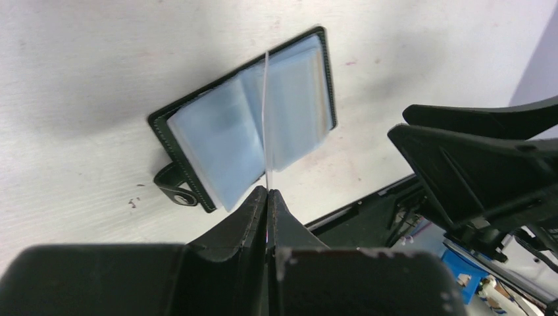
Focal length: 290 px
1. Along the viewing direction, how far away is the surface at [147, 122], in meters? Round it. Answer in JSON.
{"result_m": 0.19}
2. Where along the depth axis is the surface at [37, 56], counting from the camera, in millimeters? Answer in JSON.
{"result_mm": 146}
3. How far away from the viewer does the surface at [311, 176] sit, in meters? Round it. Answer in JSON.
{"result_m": 0.32}
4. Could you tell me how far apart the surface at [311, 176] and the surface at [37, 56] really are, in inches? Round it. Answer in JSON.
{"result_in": 10}
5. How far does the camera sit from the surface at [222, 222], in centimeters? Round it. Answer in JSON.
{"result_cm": 10}
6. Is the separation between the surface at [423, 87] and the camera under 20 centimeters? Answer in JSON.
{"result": false}
